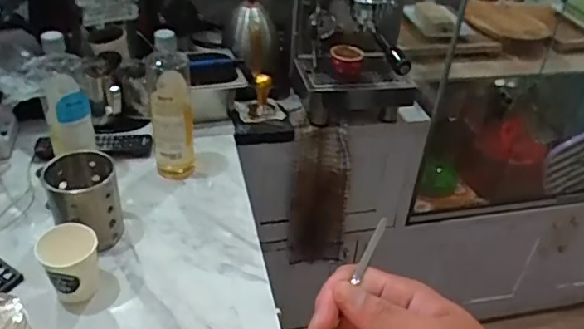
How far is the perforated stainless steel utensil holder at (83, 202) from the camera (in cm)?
80.7
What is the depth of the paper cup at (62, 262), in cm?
72.2
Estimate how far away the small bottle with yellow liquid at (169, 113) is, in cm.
91.3
